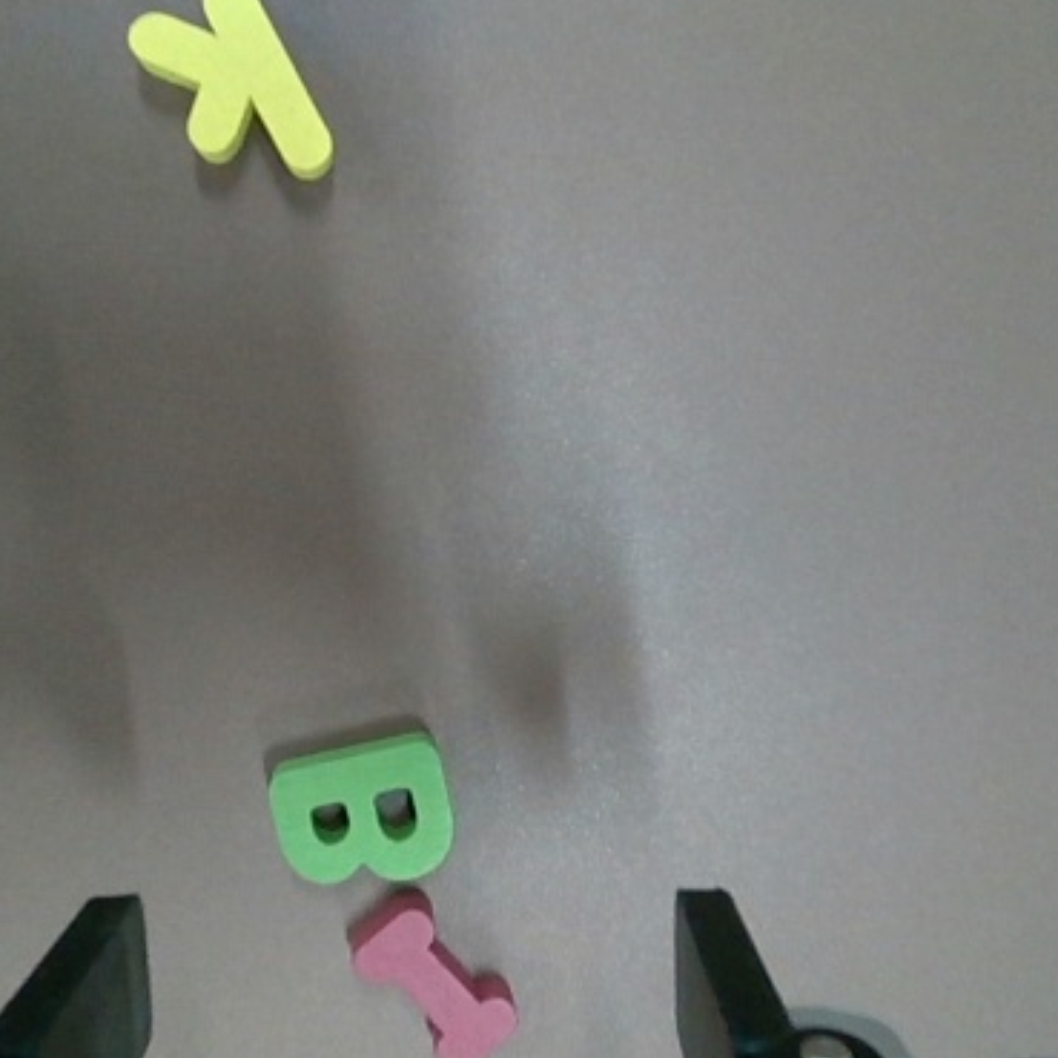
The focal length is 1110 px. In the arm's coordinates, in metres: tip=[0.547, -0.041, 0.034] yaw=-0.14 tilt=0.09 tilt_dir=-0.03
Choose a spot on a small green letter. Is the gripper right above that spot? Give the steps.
Small green letter: pixel (359, 804)
Where the gripper would land: (405, 850)
Error right in the picture ≈ -0.008 m
Error up in the picture ≈ 0.009 m
Picture right, in the arm's axes = (cos(yaw), sin(yaw)) = (cos(-0.14), sin(-0.14)) = (0.990, -0.140)
Picture up, in the arm's axes = (-sin(yaw), cos(yaw)) = (0.140, 0.990)
Move = error right × picture right + error up × picture up = -0.008 × (0.990, -0.140) + 0.009 × (0.140, 0.990) = (-0.007, 0.010) m
Target = tip + move = (0.547, -0.041) + (-0.007, 0.010) = (0.540, -0.031) m
Length of the move = √((-0.007)² + 0.010²) = 0.012 m
Lined up (within 0.02 m)? 0.012 < 0.02, so yes
